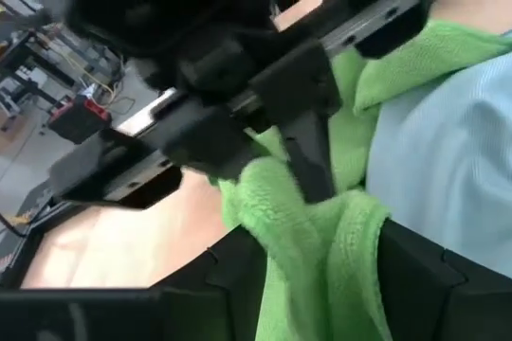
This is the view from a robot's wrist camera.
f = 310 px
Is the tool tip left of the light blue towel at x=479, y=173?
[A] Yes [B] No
A
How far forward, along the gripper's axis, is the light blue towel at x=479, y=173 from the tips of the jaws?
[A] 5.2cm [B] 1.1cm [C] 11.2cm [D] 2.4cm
A
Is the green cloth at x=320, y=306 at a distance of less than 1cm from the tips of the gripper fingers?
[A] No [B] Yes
A
